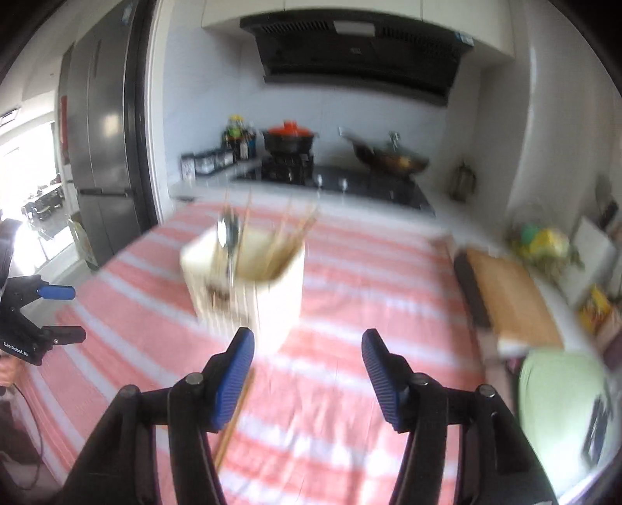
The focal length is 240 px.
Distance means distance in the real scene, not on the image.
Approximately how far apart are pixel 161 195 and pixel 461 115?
137.9 cm

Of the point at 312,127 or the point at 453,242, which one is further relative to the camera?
the point at 312,127

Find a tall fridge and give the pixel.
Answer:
(101,155)

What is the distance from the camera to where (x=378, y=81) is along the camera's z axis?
30.30 inches

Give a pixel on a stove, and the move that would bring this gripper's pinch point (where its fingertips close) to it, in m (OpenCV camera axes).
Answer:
[334, 182], offset (0.102, -0.360, 0.727)

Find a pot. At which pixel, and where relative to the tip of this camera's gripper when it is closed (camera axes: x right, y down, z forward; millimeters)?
[289, 140], offset (-66, -523, 686)

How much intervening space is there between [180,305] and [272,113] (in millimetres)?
1098

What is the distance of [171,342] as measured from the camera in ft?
1.06

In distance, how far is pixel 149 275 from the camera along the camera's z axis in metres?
0.44

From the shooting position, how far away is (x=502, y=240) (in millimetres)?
622

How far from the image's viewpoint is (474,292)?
1.332 feet

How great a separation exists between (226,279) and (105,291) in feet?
1.19

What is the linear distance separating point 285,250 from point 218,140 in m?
0.97

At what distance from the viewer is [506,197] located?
0.57 metres

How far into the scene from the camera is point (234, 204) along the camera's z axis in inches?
29.38

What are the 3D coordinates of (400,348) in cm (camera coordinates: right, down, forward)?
(15.1, 12.9, 35.0)

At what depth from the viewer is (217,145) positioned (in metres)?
1.01

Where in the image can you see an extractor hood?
[358, 51]

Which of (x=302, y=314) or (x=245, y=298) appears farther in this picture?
(x=302, y=314)

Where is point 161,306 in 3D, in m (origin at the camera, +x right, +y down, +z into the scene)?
(-0.270, 0.071, 0.380)

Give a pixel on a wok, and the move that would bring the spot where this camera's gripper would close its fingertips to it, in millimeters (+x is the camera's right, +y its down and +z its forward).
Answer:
[388, 157], offset (274, -409, 576)

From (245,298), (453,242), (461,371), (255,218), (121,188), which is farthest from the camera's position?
(121,188)
